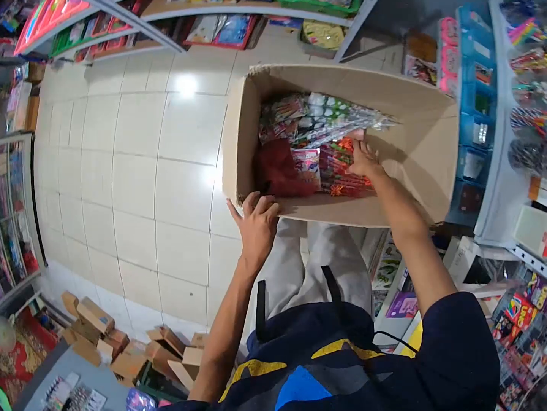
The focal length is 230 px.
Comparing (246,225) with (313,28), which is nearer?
(246,225)

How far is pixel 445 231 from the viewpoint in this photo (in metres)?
0.756

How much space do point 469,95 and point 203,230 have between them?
4.706 ft

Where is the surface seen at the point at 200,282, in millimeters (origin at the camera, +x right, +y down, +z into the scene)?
(-493, 503, 1449)

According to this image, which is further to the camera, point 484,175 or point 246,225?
point 484,175

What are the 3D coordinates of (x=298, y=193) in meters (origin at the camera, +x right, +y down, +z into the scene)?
(0.067, -0.033, 0.628)

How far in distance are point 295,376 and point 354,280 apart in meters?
0.395

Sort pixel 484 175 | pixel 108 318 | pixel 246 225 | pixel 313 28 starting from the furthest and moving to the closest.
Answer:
pixel 108 318 > pixel 313 28 > pixel 484 175 > pixel 246 225

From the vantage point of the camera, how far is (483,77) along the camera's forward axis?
46.5cm

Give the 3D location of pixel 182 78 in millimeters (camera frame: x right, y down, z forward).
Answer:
(-534, -719, 1126)

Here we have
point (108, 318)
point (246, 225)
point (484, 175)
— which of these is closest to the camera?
point (246, 225)

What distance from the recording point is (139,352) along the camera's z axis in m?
1.494

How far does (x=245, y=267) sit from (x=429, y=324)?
339mm

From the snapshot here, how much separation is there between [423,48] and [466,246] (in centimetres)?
102.4

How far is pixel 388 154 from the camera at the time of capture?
0.736 metres

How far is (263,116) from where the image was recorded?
2.165 ft

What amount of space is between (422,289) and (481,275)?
1.381 feet

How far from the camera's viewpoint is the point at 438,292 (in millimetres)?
220

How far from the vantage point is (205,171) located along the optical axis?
4.157 ft

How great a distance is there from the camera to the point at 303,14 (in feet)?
2.001

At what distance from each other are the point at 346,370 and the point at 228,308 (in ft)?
0.821

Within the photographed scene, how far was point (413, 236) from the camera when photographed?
12.67 inches
